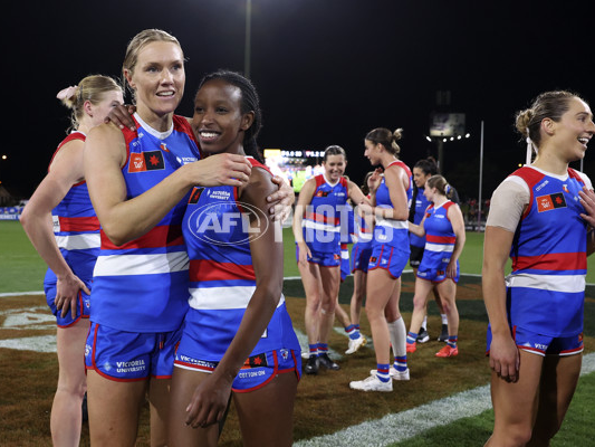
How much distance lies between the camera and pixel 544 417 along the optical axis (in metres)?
3.23

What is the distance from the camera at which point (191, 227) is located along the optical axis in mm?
2391

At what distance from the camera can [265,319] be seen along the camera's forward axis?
2.16m

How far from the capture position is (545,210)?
3.10 metres

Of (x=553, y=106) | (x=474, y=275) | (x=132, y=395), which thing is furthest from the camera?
(x=474, y=275)

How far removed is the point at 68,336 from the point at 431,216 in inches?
220

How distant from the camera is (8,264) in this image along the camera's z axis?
17104mm

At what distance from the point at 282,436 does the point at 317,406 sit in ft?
10.3

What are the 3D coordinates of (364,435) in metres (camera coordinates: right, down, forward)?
(0.51, 1.61, 4.62)

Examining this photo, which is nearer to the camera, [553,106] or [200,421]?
[200,421]

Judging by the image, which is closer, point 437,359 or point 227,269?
point 227,269

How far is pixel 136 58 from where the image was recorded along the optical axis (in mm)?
2699

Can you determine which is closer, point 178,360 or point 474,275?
point 178,360

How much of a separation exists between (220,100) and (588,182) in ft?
7.20

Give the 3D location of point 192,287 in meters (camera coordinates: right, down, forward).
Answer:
(-0.42, 0.26, 2.42)

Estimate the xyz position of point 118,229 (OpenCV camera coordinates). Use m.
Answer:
(-0.64, 0.02, 2.17)

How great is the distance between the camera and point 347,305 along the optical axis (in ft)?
36.3

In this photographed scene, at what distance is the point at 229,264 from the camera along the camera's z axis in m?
2.35

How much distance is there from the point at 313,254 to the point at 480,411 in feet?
8.19

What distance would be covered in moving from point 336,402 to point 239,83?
12.3 feet

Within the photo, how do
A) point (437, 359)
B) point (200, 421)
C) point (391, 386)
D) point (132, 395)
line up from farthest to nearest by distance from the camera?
1. point (437, 359)
2. point (391, 386)
3. point (132, 395)
4. point (200, 421)

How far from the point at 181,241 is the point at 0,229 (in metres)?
38.2

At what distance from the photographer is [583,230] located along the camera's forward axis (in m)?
3.20
